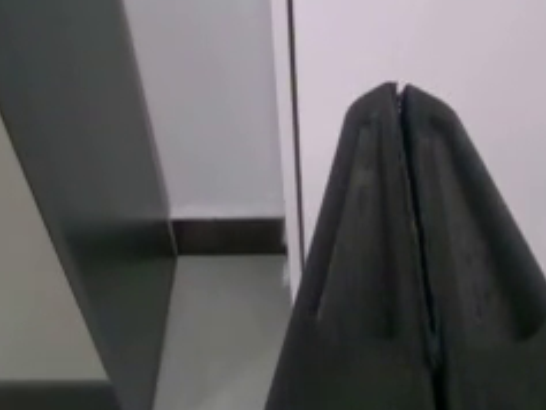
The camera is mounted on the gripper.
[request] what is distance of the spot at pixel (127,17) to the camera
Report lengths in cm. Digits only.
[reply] 78.5
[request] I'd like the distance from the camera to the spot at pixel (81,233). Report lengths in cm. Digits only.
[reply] 66.0
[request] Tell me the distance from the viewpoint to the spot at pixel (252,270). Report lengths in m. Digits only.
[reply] 1.038
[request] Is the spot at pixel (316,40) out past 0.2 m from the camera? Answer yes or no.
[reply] Yes.
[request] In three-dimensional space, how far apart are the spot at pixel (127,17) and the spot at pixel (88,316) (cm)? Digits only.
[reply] 30.4
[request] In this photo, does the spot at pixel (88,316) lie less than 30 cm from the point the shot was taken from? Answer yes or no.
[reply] No.
